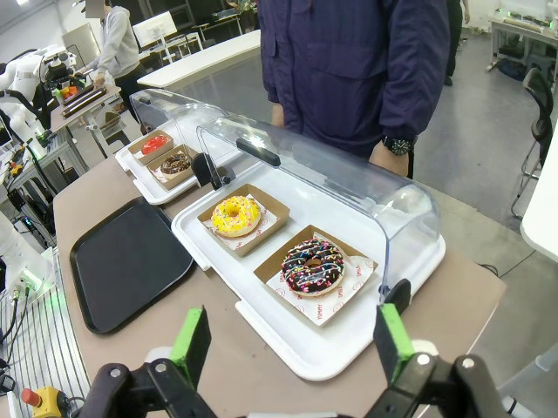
Work out whether the small brown cardboard holder at (272,205) or the white display tray at (316,353) is the more distant one.
Answer:
The small brown cardboard holder.
Looking at the yellow donut at (235,218), how wide is it? Report lengths in millimeters. Roughly is fine.
Answer:
88 mm.
